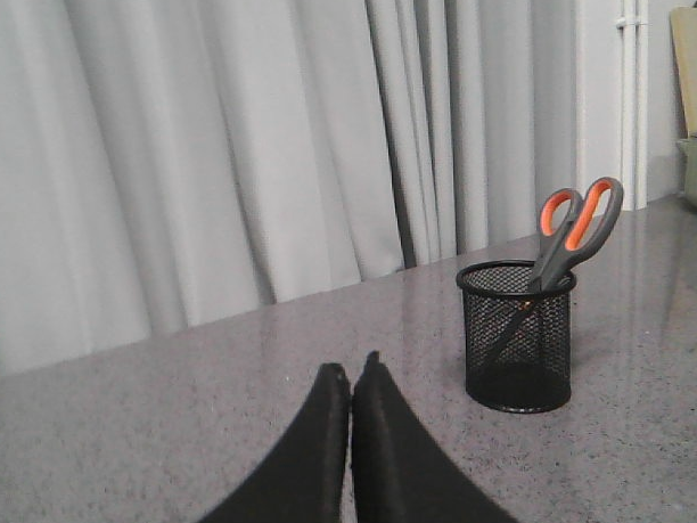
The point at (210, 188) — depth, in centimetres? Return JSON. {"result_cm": 63.2}
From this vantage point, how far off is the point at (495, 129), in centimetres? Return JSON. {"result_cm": 89.9}
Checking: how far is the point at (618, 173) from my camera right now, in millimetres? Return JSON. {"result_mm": 1075}
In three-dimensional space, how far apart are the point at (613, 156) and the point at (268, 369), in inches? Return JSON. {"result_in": 32.9}
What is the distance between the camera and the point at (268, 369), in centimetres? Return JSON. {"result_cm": 53.3}
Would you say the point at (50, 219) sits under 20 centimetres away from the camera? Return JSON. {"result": false}
